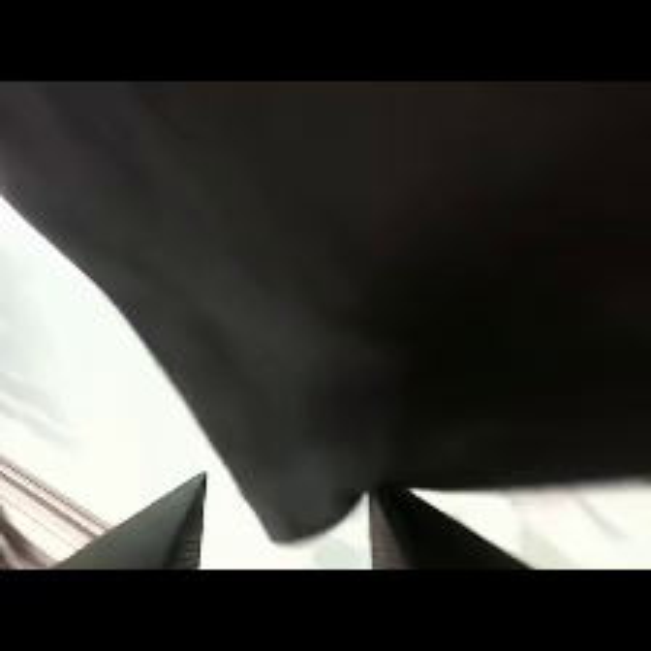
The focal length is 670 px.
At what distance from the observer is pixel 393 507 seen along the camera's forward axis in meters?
0.164

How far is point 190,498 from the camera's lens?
171 millimetres

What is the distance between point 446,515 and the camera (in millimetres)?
158

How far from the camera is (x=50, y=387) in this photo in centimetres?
28.9

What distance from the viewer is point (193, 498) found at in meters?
0.172

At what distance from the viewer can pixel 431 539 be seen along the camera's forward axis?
146 mm

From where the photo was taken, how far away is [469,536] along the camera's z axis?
5.77 inches

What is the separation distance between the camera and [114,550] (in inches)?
5.42
